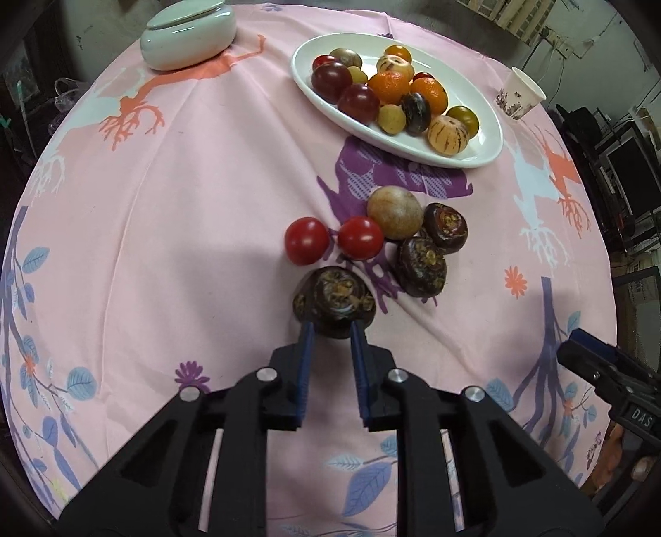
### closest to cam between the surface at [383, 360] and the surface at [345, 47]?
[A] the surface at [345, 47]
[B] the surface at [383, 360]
[B] the surface at [383, 360]

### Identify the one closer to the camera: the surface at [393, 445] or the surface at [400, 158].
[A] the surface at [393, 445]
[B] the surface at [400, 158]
[A] the surface at [393, 445]

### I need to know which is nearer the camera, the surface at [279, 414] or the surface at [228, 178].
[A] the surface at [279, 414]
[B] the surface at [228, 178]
[A] the surface at [279, 414]

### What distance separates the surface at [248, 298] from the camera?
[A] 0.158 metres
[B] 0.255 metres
[A] 0.158 metres

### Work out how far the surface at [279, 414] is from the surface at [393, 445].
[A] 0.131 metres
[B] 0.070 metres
[A] 0.131 metres

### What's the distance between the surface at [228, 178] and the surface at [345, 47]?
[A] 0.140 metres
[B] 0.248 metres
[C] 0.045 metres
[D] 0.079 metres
[B] 0.248 metres

